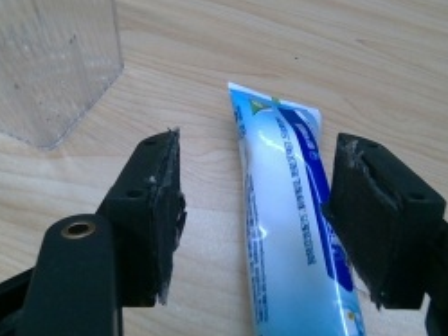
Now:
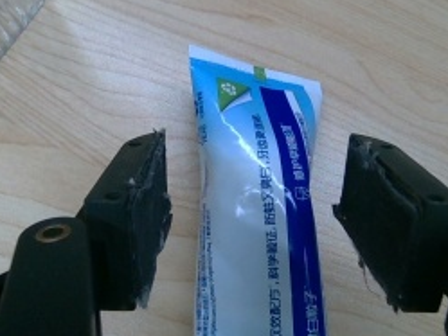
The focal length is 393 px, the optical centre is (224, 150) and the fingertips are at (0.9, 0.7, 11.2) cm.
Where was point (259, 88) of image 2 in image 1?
[277, 108]
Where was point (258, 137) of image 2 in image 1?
[282, 131]
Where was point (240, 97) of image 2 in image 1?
[265, 109]
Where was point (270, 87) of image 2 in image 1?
[285, 108]
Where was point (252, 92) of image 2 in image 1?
[273, 108]
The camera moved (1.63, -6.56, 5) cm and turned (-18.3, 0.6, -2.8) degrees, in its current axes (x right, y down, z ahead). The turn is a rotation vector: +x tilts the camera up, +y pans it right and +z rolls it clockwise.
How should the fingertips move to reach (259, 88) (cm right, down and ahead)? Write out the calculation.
In image 1: (277, 108)
Lens distortion: small
With the camera's turn undone = (277, 108) rotated by (18.3, -0.6, 2.8) degrees = (283, -25)
Parallax in y = -25 - 88 = -113 px
Pixels from centre = -25 - 150 = -175 px
Depth = (focal length · move down - pixels from centre · move ahead) / parallax = (393 · (-6.56) - (-175) · 5) / (-113) = (-2578.08 - (-875)) / (-113) = -1703.08 / (-113) = 15.1 cm
Right of the camera = (x - centre x) · depth / focal length = (259 - 224) · 15.1 / 393 = 1.3 cm
Down from the camera = (y - centre y) · depth / focal length = (88 - 150) · 15.1 / 393 = -2.4 cm
Offset = (right, down, depth) - fingertips = (1.3, -2.4, 15.1) - (0.9, 0.7, 11.2) = (0.4, -3.1, 3.9) cm
Between the fingers? no
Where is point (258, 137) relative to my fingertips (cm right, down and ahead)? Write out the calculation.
In image 1: (282, 131)
Lens distortion: small
With the camera's turn undone = (282, 131) rotated by (18.3, -0.6, 2.8) degrees = (286, 2)
Parallax in y = 2 - 137 = -135 px
Pixels from centre = 2 - 150 = -148 px
Depth = (focal length · move down - pixels from centre · move ahead) / parallax = (393 · (-6.56) - (-148) · 5) / (-135) = (-2578.08 - (-740)) / (-135) = -1838.08 / (-135) = 13.6 cm
Right of the camera = (x - centre x) · depth / focal length = (258 - 224) · 13.6 / 393 = 1.2 cm
Down from the camera = (y - centre y) · depth / focal length = (137 - 150) · 13.6 / 393 = -0.4 cm
Offset = (right, down, depth) - fingertips = (1.2, -0.4, 13.6) - (0.9, 0.7, 11.2) = (0.3, -1.1, 2.4) cm
Between the fingers? no
